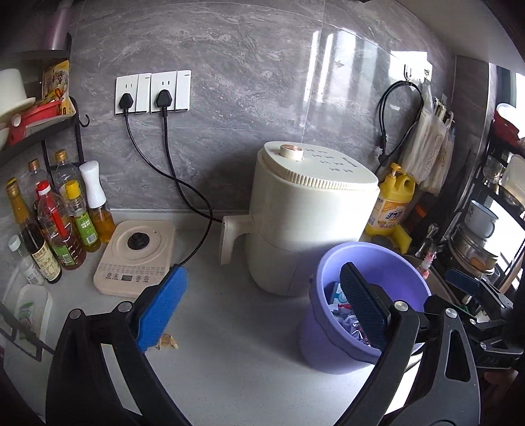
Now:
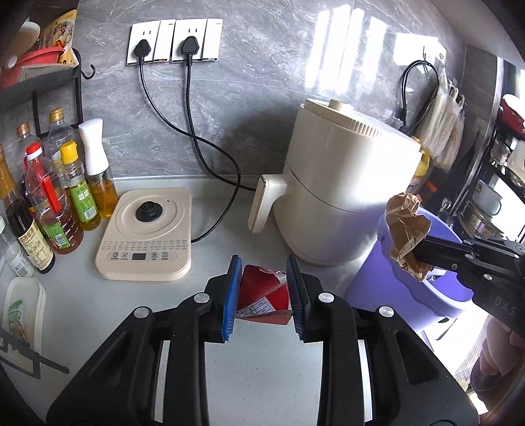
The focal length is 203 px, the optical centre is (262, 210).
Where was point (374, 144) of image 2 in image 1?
[309, 192]
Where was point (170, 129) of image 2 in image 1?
[155, 171]
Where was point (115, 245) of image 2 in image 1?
[110, 267]
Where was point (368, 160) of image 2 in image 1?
[305, 207]
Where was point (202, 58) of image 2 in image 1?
[175, 109]
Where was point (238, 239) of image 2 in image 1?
[210, 268]
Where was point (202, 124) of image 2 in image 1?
[181, 166]
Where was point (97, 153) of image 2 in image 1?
[95, 191]
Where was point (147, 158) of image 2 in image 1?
[138, 194]
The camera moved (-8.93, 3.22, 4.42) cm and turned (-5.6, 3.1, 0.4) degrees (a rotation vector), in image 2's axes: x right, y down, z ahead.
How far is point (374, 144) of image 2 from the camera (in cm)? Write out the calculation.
Match in image 1: (309, 192)
Lens distortion: too large to triangulate
Depth by eye ≈ 20.6 cm
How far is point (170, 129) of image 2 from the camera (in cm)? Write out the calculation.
Match in image 1: (155, 171)
Lens distortion: too large to triangulate
Depth by eye ≈ 35.0 cm
